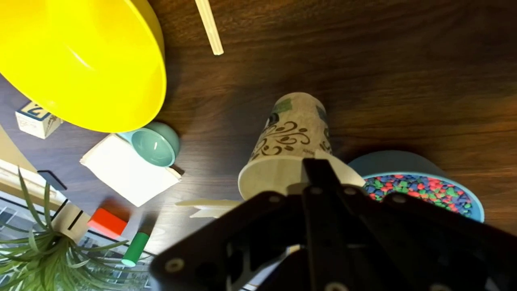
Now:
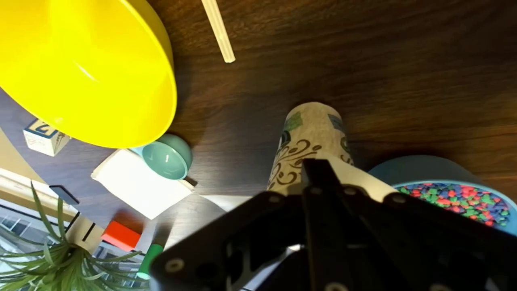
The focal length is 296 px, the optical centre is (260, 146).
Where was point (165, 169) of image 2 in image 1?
[153, 156]
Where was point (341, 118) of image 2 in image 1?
[325, 110]
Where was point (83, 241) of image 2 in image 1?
[69, 229]
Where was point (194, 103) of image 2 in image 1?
[184, 93]
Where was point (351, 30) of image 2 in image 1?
[331, 29]
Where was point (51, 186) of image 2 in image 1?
[39, 171]
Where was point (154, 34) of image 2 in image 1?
[146, 23]
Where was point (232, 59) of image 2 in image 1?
[221, 51]
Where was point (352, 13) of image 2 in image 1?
[333, 13]
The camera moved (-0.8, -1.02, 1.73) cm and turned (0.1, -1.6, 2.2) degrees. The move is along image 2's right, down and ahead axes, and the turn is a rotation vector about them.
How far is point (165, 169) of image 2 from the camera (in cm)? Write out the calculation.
Same point in image 1: (153, 156)
Lens distortion: small
Corrected for the turn = (153, 156) rotated by (-0.1, 1.6, -2.2) degrees = (163, 160)
Shift in y = 160 - 169 = -9 px, too small to triangulate
Depth by eye ≈ 37.3 cm
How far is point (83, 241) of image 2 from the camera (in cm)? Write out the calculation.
Same point in image 1: (69, 229)
Lens distortion: small
Corrected for the turn = (69, 229) rotated by (-0.1, 1.6, -2.2) degrees = (84, 235)
Shift in y = 235 - 241 = -6 px, too small to triangulate
Depth by eye ≈ 87.2 cm
